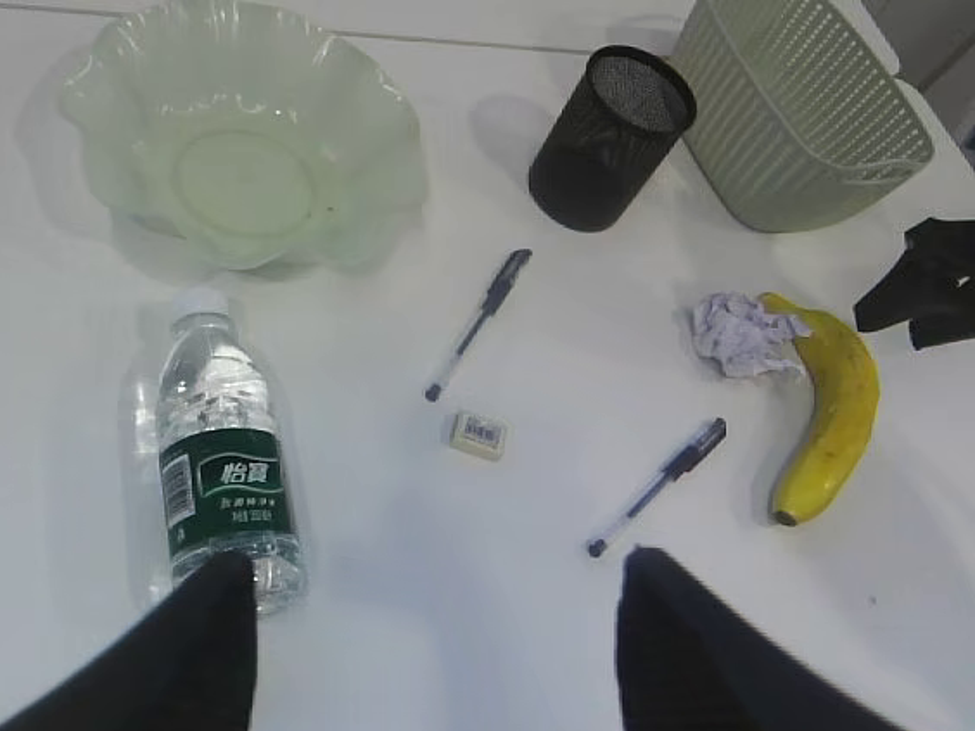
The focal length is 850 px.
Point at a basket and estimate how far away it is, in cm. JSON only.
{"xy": [789, 151], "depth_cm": 63.0}
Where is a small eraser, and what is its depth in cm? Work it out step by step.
Position in the image: (477, 436)
Edges: (454, 429), (504, 443)
Apparent span = sqrt((504 - 454)^2 + (443 - 429)^2) = 52 px
Real span: about 3.2 cm
Depth = focal length * real span / apparent span = 850 * 3.2 / 52 = 52.3 cm
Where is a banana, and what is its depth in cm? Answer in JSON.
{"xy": [839, 362], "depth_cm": 60.3}
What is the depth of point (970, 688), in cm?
54.7
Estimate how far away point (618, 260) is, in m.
0.64
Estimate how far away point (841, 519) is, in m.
0.58
